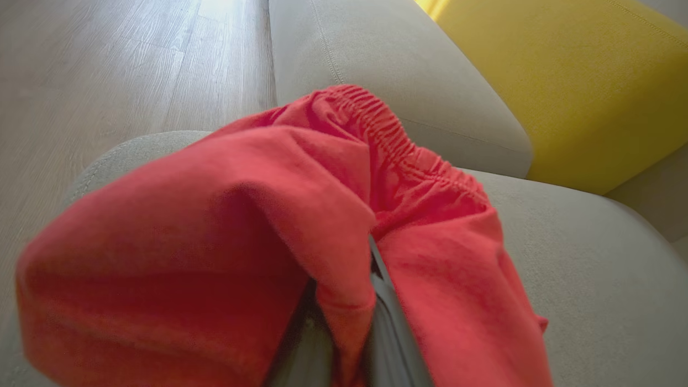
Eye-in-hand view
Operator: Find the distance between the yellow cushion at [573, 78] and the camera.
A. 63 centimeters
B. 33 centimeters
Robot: A.
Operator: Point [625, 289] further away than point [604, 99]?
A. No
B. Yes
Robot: A.
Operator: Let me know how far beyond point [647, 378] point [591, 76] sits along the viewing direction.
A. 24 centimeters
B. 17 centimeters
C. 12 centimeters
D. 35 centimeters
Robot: D.
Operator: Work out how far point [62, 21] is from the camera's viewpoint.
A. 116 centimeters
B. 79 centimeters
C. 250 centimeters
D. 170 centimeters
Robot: B.
